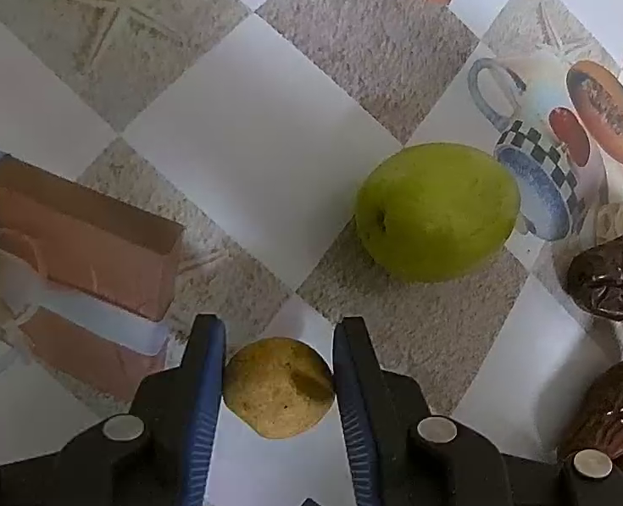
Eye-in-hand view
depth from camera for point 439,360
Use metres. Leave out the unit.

0.159

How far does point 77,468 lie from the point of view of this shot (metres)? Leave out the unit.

0.069

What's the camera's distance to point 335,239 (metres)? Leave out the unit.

0.153

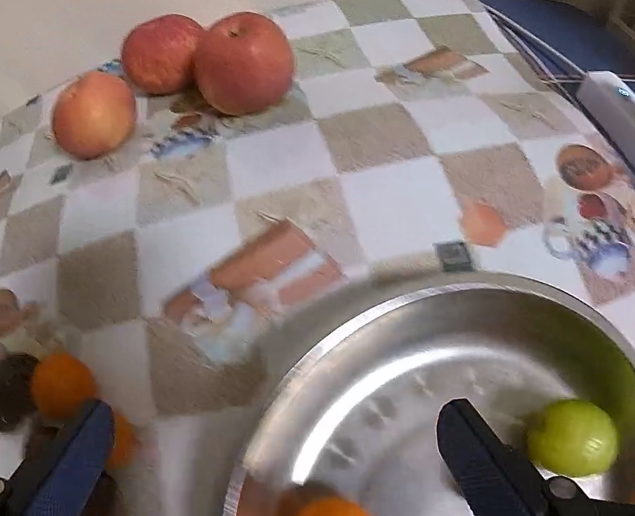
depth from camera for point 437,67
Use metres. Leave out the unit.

0.314

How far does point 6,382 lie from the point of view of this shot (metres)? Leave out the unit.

0.176

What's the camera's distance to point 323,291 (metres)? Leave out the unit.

0.219

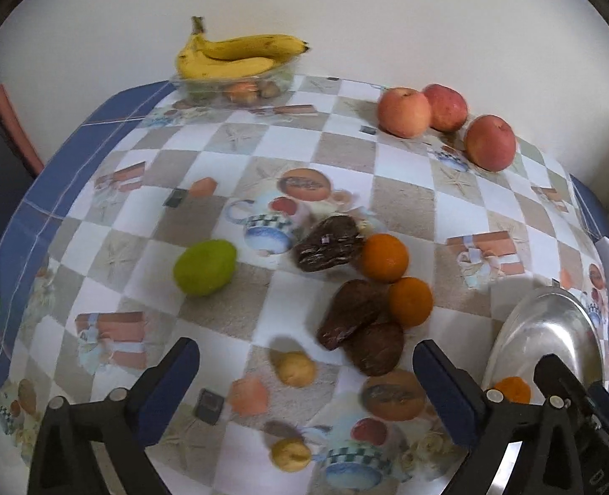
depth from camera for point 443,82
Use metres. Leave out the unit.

0.325

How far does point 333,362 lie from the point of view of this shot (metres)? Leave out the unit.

0.168

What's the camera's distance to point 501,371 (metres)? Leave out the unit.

0.154

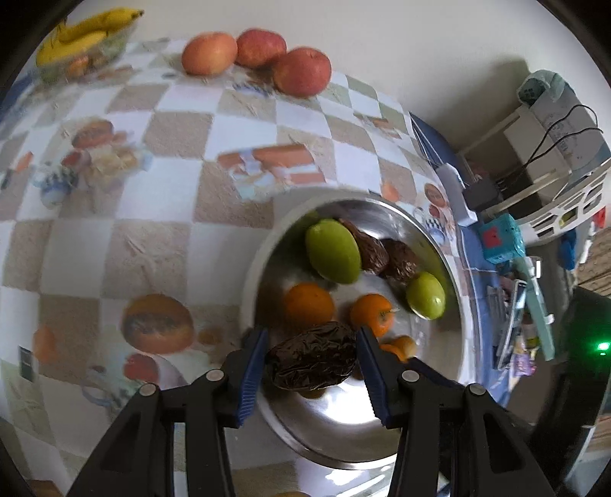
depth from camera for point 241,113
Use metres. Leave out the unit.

0.198

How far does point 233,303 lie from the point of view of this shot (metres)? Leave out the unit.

0.155

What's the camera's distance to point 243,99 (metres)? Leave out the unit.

0.207

